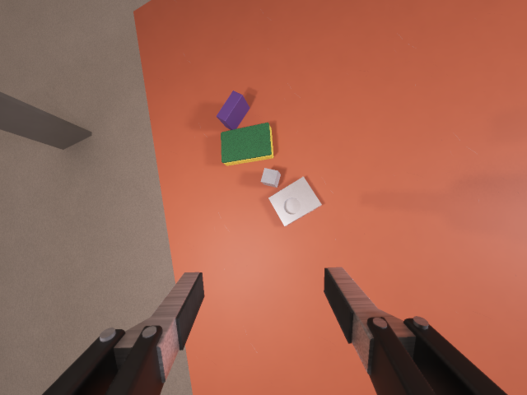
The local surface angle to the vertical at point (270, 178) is 88 deg.
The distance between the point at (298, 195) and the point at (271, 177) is 2.5 inches.
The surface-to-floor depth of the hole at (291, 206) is 0.3 inches.
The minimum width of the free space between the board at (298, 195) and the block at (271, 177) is 0.5 inches.
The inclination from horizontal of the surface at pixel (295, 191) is 0 deg.
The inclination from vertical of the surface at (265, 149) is 89 deg.
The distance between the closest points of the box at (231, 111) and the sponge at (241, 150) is 0.3 inches.
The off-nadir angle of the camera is 18 deg.
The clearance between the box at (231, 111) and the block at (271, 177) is 5.0 inches.
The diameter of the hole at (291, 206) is 1.3 inches.
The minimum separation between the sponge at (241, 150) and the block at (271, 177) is 1.1 inches.
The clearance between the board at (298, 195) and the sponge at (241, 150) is 2.8 inches.
